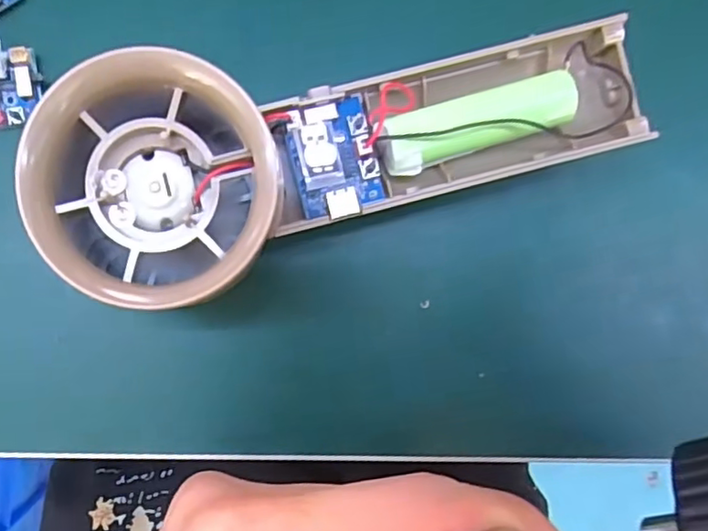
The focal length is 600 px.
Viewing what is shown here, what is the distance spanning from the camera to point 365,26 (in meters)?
0.21

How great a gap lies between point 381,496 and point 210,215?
0.246ft

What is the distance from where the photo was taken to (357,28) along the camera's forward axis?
0.706ft

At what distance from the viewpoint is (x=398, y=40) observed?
21.6cm

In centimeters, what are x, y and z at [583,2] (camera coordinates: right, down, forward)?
(7.2, -8.4, 21.5)

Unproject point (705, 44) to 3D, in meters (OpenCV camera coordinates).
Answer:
(0.111, -0.070, 0.218)

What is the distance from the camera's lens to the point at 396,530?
125 millimetres

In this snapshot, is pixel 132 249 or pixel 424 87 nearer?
pixel 132 249

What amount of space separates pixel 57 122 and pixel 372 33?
120mm

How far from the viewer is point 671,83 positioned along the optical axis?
217mm

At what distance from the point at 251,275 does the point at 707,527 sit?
0.14 m

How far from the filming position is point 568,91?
0.561 feet

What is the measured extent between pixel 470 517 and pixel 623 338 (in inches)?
4.37

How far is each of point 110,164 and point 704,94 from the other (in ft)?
0.62

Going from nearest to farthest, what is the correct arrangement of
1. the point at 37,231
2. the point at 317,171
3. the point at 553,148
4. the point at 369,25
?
the point at 37,231, the point at 317,171, the point at 553,148, the point at 369,25

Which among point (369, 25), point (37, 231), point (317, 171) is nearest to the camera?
point (37, 231)

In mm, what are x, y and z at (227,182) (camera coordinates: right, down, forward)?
(-31, -19, 143)

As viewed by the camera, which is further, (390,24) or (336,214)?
(390,24)

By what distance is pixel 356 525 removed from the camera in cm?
12.4

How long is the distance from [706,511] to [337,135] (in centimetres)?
11.7

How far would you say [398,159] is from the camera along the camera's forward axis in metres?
0.16

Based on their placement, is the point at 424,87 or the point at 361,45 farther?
the point at 361,45

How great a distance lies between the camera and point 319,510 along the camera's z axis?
0.12 meters
